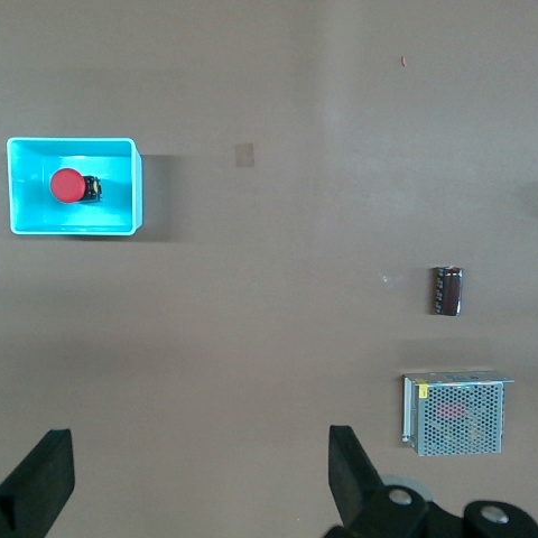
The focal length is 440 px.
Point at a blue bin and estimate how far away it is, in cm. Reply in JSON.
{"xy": [109, 159], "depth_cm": 55.3}
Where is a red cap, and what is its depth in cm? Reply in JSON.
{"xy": [66, 182], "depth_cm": 48.1}
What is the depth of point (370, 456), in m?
0.602
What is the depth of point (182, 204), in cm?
56.0
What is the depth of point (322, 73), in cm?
53.9
